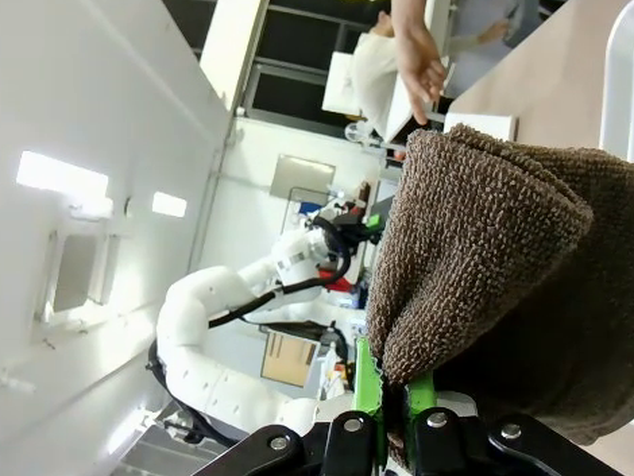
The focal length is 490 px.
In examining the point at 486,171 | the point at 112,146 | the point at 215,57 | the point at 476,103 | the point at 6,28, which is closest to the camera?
the point at 486,171

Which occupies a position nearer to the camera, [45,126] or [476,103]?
[476,103]

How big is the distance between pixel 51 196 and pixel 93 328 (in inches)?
50.48

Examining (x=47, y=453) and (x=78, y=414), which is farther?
(x=78, y=414)

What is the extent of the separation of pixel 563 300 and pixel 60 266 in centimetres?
300.0

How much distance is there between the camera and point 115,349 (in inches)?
151.82

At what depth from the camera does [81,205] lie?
2.86 m

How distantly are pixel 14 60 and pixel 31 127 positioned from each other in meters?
0.40

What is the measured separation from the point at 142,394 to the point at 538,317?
5.27 m

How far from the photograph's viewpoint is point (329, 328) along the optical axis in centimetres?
253.3

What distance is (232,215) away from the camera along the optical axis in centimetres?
623.4

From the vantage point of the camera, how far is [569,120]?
0.51m

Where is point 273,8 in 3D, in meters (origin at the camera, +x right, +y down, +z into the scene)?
(-0.566, -3.061, 6.081)

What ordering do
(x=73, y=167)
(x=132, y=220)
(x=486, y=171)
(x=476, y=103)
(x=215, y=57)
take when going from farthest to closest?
(x=215, y=57), (x=132, y=220), (x=73, y=167), (x=476, y=103), (x=486, y=171)

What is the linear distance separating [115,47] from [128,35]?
0.654ft

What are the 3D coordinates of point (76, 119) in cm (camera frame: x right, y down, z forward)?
(-139.7, -68.7, 257.3)

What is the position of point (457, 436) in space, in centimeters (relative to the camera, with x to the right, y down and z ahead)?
(2.9, 4.1, 9.4)

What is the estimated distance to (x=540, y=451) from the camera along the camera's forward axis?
3.39 inches

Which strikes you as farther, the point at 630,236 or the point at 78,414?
the point at 78,414

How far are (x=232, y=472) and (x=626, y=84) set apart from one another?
1.539ft

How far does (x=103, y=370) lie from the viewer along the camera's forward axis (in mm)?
3663

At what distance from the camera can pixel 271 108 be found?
622.2 cm

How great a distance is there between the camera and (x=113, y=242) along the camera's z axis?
3.44 m
